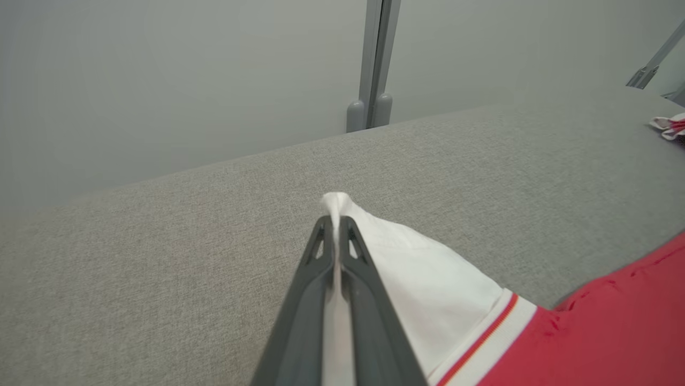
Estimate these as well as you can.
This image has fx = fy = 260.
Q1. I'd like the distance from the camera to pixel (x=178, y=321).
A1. roughly 160 millimeters

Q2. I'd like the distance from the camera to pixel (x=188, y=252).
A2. roughly 193 millimeters

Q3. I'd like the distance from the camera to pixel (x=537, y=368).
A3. roughly 135 millimeters

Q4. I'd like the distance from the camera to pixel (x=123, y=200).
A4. roughly 237 millimeters

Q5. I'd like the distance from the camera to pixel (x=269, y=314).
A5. roughly 162 millimeters

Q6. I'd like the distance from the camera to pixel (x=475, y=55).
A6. roughly 570 millimeters

